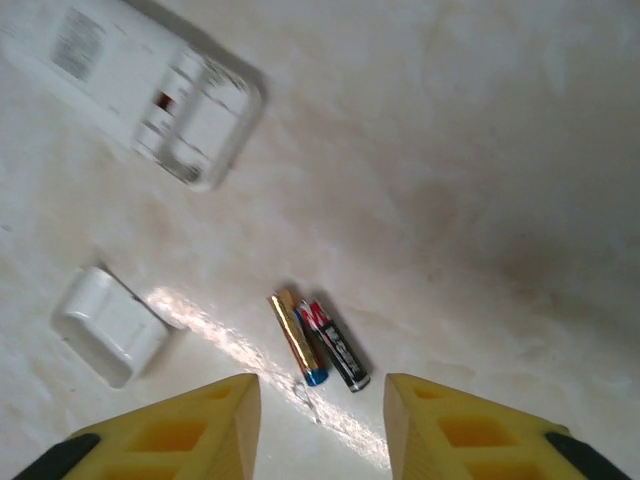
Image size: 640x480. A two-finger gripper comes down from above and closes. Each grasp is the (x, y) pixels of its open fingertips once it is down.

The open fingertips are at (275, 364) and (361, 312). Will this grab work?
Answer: Yes

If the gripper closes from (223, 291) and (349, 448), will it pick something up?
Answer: No

